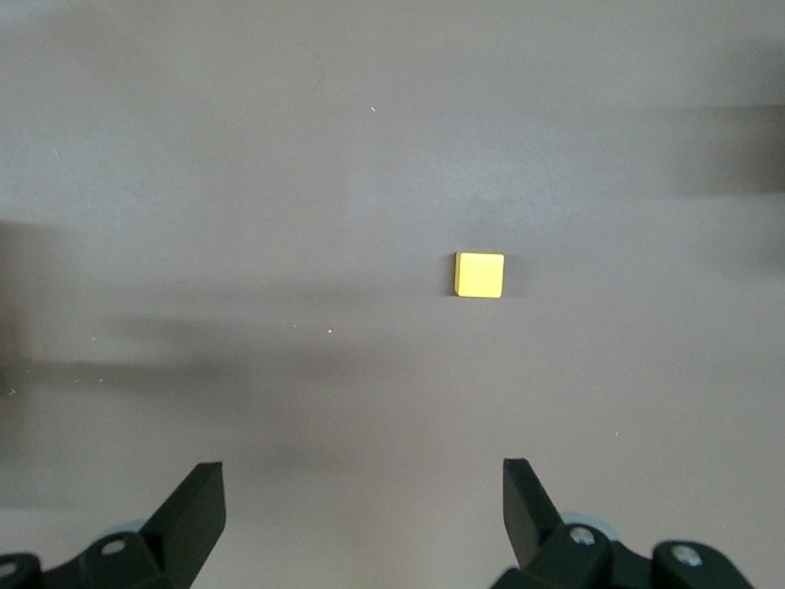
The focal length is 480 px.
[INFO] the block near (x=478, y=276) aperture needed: 6 cm.
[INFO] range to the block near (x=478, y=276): 54 cm.
